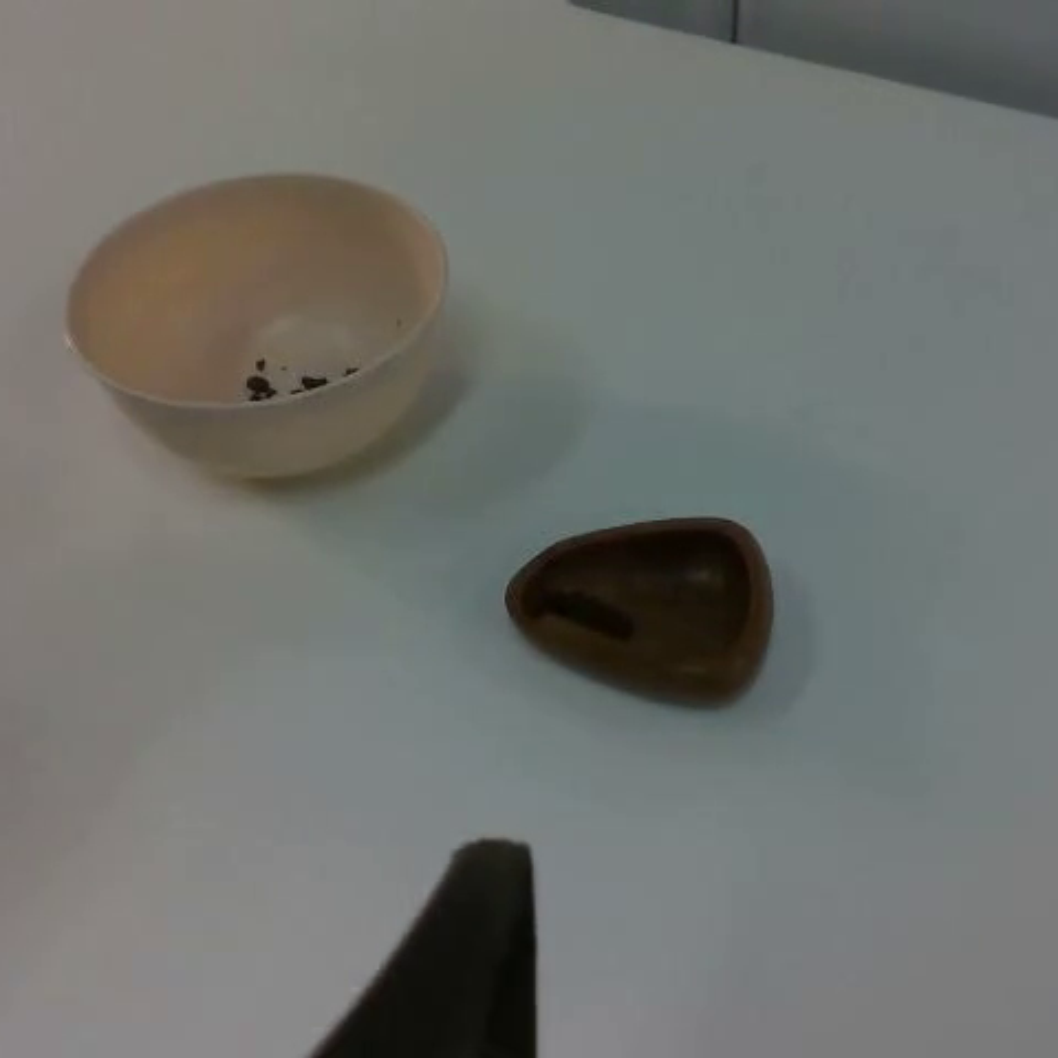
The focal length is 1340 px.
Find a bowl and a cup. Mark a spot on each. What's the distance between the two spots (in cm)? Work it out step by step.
Bowl: at (285, 417), depth ≈ 48.6 cm
Cup: at (677, 607), depth ≈ 49.3 cm
Difference across the image ≈ 15.8 cm
Depth difference = 49.3 − 48.6 = 0.7 cm
Total distance = √(difference across the image² + depth difference²) = √(15.8² + 0.7²) = 15.8 cm
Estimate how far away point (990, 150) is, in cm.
69.1
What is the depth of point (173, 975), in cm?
41.2
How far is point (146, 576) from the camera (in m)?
0.518
